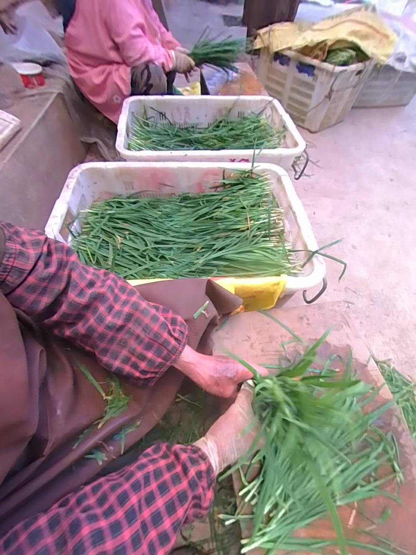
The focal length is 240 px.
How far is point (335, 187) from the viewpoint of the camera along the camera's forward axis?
52.50 inches

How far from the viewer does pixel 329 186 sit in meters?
1.337

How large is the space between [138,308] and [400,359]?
3.092 feet

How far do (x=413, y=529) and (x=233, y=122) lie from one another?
130.2cm

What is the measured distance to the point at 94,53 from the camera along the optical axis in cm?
97.6

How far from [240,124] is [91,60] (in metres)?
0.643

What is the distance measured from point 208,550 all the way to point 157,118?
4.723ft

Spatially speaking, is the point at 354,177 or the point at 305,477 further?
the point at 354,177

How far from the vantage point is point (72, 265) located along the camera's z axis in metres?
0.319

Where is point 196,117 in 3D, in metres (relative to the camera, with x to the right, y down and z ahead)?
(-0.051, -0.713, 1.049)

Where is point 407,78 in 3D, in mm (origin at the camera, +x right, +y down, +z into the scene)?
(1433, -1424, 1687)

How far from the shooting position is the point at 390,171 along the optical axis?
1.436 m

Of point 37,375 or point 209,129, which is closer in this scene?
point 37,375

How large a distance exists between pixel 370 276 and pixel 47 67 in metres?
1.703

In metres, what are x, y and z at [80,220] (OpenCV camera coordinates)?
(-0.378, -0.169, 0.699)

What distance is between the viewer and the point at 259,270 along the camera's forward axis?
0.627 m

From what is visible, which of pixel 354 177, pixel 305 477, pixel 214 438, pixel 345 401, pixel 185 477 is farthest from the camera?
pixel 354 177

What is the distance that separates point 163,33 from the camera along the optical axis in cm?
106.2

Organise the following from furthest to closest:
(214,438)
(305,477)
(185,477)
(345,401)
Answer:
(345,401) → (305,477) → (214,438) → (185,477)

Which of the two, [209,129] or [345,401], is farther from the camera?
[209,129]

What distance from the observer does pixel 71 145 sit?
1.144 m

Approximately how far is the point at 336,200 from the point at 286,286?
40.36 inches

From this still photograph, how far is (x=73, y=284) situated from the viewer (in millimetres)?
312
